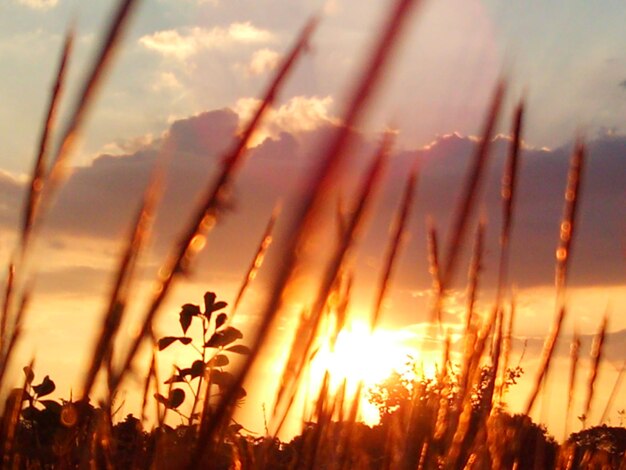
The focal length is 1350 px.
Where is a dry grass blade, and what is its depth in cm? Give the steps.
Location: (211, 200)
Edge pixels: (118, 383), (313, 20)
Size in pixels = √((313 - 118)² + (383 - 20)²) = 412 px
Actual size ≈ 25.0 cm
Depth = focal length × actual size / size in pixels = 1350 × 25.0 / 412 = 81.9 cm
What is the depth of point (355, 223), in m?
0.812
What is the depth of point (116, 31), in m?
0.865
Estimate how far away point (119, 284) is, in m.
0.977
